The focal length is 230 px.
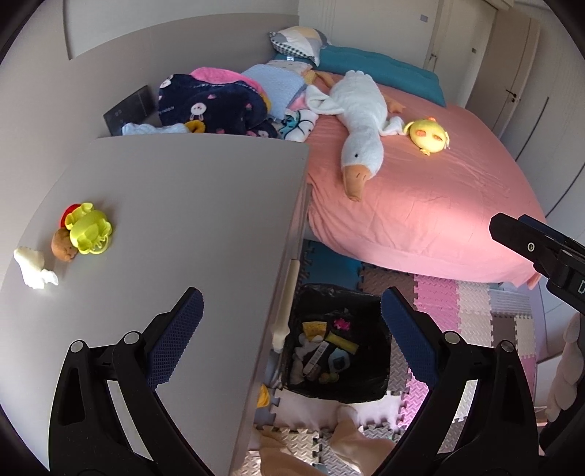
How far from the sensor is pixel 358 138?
667 millimetres

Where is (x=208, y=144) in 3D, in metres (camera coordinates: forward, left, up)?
(0.295, 0.123, 0.130)

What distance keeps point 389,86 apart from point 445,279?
55.47 inches

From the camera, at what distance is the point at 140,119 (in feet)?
1.493

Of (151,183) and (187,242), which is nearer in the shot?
(187,242)

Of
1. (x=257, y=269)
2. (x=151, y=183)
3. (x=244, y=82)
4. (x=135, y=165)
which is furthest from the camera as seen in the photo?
(x=244, y=82)

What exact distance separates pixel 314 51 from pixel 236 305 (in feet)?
5.733

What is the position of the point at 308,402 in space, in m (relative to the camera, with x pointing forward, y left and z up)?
(0.684, -0.058, -0.645)

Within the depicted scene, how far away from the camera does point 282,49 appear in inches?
48.46

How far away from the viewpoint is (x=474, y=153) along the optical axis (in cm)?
91.3

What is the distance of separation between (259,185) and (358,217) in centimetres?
58.0

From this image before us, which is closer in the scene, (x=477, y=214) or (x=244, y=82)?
(x=244, y=82)

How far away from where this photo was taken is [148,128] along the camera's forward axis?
1.428ft

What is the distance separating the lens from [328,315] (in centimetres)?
86.1

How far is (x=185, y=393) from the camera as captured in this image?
4.98 inches

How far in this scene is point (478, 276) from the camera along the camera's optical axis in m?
0.869

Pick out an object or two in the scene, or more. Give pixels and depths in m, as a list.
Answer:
- bed (420,205): 0.693 m

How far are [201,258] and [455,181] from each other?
3.169 ft
